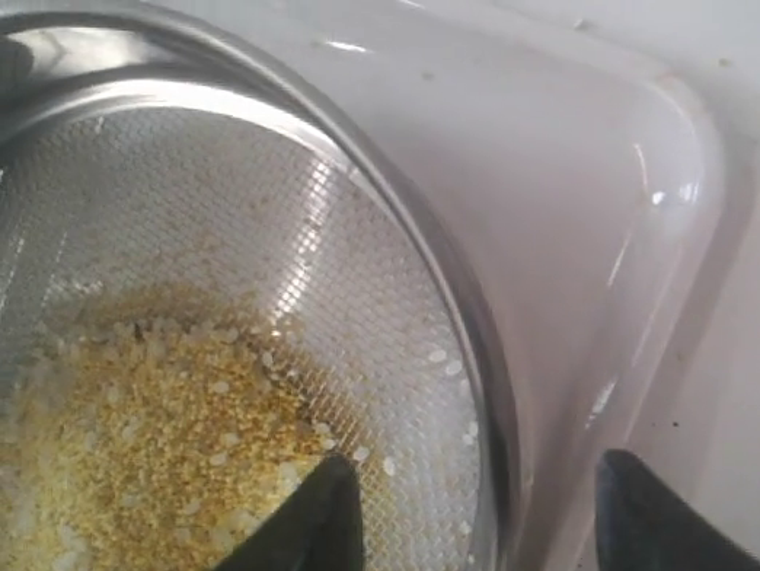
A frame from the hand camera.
Q1. Estimate how far the sieve sits to the left or right of the gripper tips. Tell me briefly.
A1. About 7.7 cm to the left, I think.

Q2. How much should the claw move across and up or down to aim at the white tray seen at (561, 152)? Tell me briefly.
A2. 2.3 cm to the right and 5.0 cm up.

Q3. How far away along the pointing direction is the sieve from the gripper fingertips? Tell me briefly.
A3. About 9.6 cm, forward only.

Q4. Suppose you drive the end effector forward by 6 cm. Would you still come up short of the white tray?
A4. yes

